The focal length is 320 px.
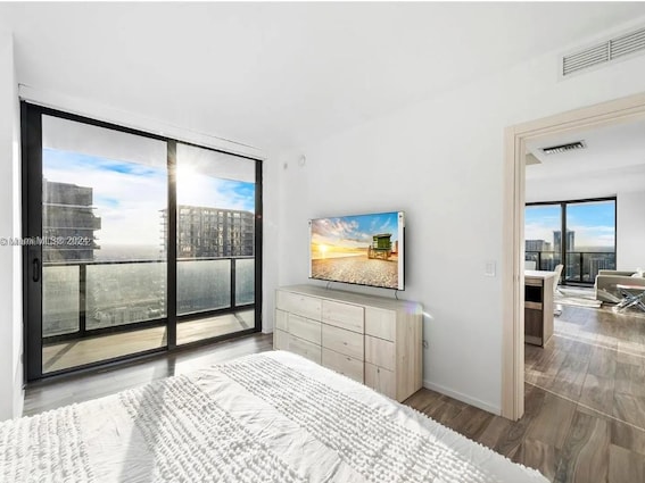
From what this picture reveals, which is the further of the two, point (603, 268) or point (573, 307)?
point (603, 268)

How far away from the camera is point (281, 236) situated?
4.41 meters

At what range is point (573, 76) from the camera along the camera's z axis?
2128 millimetres

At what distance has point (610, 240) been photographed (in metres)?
8.07

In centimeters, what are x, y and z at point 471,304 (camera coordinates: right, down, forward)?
(117, 50, 257)

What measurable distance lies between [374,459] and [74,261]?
3176 mm

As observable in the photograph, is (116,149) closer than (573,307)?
Yes

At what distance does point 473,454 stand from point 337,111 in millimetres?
2828

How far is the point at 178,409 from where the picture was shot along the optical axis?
1.21m

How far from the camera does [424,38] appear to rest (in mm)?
1997

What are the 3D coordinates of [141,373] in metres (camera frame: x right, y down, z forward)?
(-1.73, 1.26, 2.93)

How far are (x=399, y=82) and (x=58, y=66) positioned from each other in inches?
101

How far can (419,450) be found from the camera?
995mm

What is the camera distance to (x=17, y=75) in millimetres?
2294

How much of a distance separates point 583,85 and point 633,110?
32 centimetres

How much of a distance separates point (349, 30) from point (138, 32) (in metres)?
1.30

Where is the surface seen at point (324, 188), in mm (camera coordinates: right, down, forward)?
(18, -633, 3744)

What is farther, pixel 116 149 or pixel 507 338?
pixel 116 149

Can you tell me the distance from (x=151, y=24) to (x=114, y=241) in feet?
6.85

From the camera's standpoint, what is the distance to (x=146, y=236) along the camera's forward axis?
3.26 meters

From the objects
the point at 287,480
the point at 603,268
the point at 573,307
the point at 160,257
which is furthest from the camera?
the point at 603,268

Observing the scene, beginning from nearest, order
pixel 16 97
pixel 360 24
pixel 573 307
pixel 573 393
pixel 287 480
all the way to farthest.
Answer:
pixel 287 480 < pixel 360 24 < pixel 16 97 < pixel 573 393 < pixel 573 307

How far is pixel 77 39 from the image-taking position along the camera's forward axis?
1942mm
